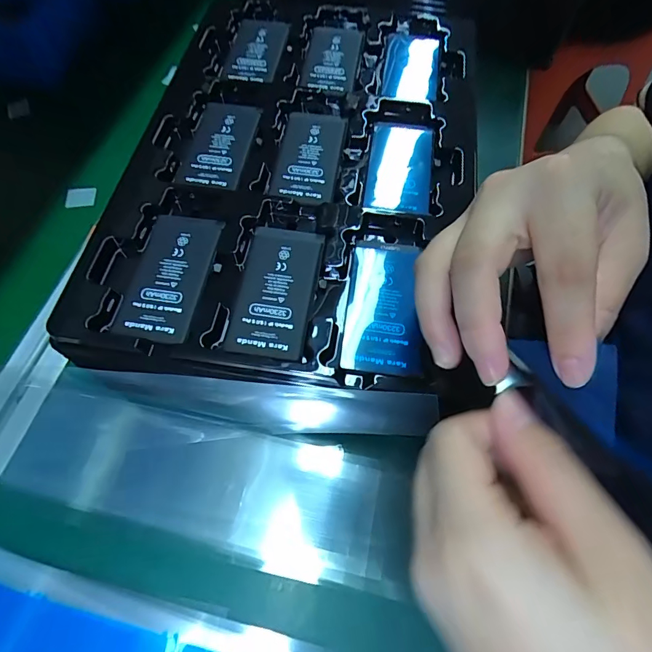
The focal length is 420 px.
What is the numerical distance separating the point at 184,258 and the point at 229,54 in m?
0.203

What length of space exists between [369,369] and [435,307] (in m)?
0.055

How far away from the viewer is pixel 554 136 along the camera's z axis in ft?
4.352

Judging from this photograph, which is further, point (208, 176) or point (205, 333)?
point (208, 176)

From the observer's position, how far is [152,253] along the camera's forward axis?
0.254 meters

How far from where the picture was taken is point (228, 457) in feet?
0.865

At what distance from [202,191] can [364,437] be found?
0.613 feet

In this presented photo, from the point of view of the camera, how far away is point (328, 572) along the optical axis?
239 millimetres

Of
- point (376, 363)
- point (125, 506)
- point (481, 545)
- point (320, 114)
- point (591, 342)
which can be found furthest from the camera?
point (320, 114)

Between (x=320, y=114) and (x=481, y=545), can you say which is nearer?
(x=481, y=545)

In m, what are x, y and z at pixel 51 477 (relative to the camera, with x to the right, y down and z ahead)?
(-0.173, 0.096, 0.262)

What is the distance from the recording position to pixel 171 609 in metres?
0.226

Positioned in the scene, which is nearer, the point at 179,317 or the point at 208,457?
the point at 179,317

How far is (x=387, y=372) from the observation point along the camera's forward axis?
21.7cm

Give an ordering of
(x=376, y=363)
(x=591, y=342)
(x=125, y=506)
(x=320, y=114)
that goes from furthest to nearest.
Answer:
(x=320, y=114)
(x=125, y=506)
(x=376, y=363)
(x=591, y=342)

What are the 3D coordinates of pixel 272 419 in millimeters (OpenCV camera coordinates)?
(-34, 60, 266)

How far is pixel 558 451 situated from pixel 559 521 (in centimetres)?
2.3

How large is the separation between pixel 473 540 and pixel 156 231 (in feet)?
0.775

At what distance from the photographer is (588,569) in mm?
119

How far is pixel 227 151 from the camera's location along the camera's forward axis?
0.286 meters

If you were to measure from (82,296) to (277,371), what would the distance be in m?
0.116

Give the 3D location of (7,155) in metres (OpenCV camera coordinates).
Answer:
(-0.351, -0.188, 0.457)

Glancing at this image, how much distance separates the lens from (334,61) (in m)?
0.327
